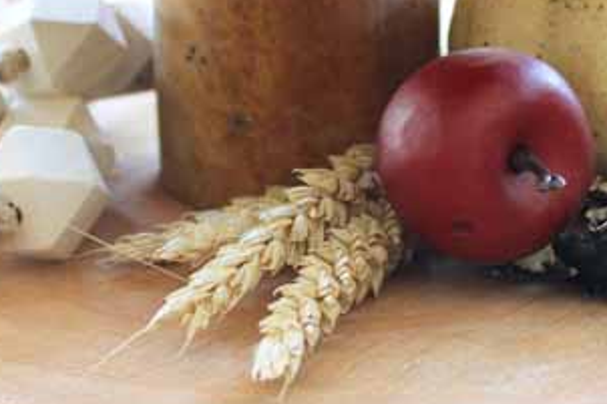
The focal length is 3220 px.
closest between the white wooden bead at (67, 43) and the red apple:
the red apple
width across the red apple:
4.8 centimetres
